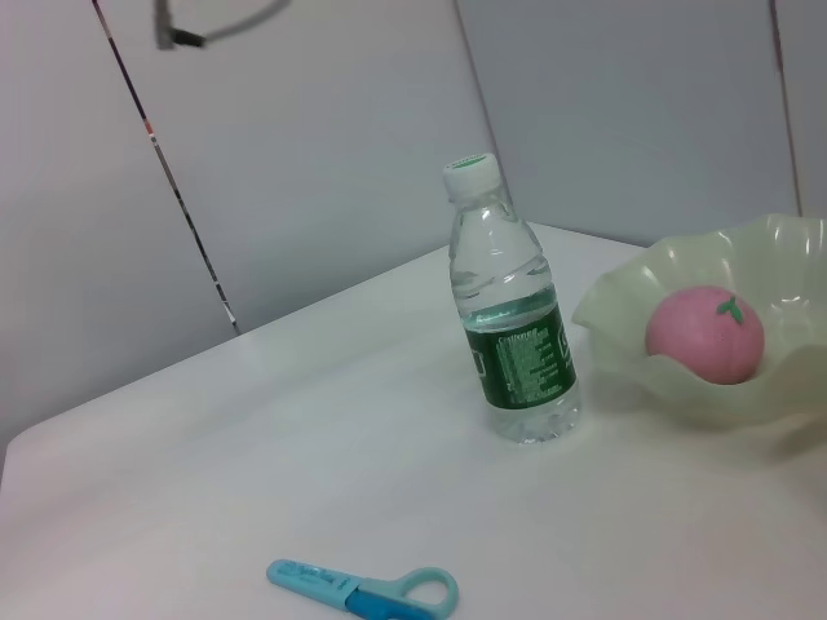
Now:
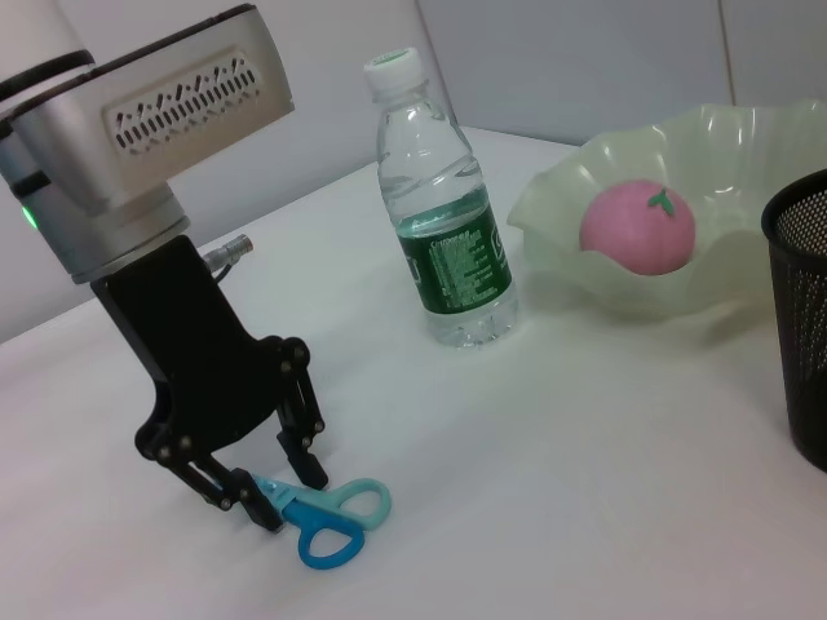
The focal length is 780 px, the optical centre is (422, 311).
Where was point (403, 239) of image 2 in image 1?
[471, 333]
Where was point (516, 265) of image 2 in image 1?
[579, 362]
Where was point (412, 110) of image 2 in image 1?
[487, 210]
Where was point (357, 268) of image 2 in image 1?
[417, 355]
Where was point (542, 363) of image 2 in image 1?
[606, 465]
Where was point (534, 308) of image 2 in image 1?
[597, 407]
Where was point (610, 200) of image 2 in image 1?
[678, 305]
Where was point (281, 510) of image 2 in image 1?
[343, 600]
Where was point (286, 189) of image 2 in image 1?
[348, 274]
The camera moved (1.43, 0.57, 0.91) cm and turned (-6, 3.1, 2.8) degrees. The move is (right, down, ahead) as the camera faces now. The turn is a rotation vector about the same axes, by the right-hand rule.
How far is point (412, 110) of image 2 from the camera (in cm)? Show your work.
Same point in image 1: (487, 210)
Lens distortion: small
Corrected for the turn = (487, 210) rotated by (6, -3.1, -2.8) degrees = (438, 124)
Parallax in x = 438 − 412 = 26 px
Pixels from centre = 438 − 422 = 16 px
Depth = (focal length × move right − pixels from centre × move ahead) ÷ parallax = (780 × 1.43 − 16 × 0.91) ÷ 26 = (1115.4 − 14.56) ÷ 26 = 1100.84 ÷ 26 = 42.3 cm
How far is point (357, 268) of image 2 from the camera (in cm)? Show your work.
Same point in image 1: (417, 355)
Lens distortion: small
Corrected for the turn = (417, 355) rotated by (6, -3.1, -2.8) degrees = (375, 274)
Parallax in x = 375 − 357 = 18 px
Pixels from centre = 375 − 422 = -47 px
Depth = (focal length × move right − pixels from centre × move ahead) ÷ parallax = (780 × 1.43 − (-47) × 0.91) ÷ 18 = (1115.4 − (-42.77)) ÷ 18 = 1158.17 ÷ 18 = 64.3 cm
